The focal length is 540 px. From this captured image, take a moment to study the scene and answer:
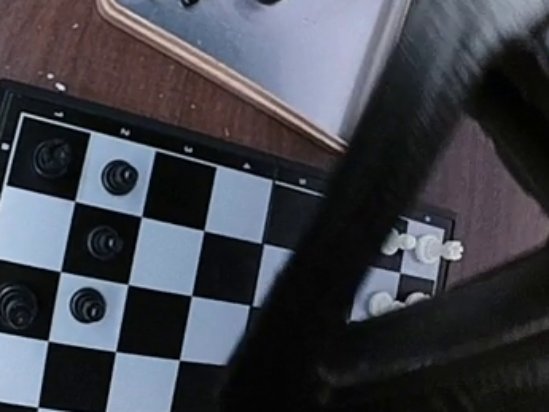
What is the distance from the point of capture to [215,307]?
25.7cm

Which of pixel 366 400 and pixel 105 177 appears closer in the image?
pixel 366 400

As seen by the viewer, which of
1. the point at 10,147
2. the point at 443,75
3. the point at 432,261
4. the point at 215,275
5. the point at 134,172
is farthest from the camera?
the point at 432,261

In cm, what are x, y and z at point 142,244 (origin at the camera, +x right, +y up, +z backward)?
(-6.0, -1.7, -24.0)

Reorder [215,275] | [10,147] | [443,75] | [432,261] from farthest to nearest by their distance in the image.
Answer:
[432,261] → [215,275] → [10,147] → [443,75]

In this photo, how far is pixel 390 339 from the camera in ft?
0.267

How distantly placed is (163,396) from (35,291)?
78 millimetres

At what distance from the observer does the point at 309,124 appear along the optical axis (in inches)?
11.65

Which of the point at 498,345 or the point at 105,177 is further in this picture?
the point at 105,177

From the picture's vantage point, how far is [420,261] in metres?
0.325

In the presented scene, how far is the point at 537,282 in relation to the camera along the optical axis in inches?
3.37

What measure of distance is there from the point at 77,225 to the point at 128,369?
70mm

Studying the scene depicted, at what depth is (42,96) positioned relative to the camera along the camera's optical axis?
218 mm

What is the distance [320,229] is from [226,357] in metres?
0.211

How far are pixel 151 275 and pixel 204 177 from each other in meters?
0.053

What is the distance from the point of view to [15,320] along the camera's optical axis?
20.7cm

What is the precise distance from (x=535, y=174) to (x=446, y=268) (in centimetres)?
26.4

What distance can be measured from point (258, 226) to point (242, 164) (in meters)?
0.032

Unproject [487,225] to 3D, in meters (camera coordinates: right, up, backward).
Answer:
(0.160, -0.014, -0.384)

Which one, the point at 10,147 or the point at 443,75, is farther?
the point at 10,147

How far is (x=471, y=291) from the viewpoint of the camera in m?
0.090

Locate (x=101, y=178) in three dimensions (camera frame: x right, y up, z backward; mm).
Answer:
(-77, 12, -231)

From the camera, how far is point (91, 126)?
22.9 centimetres
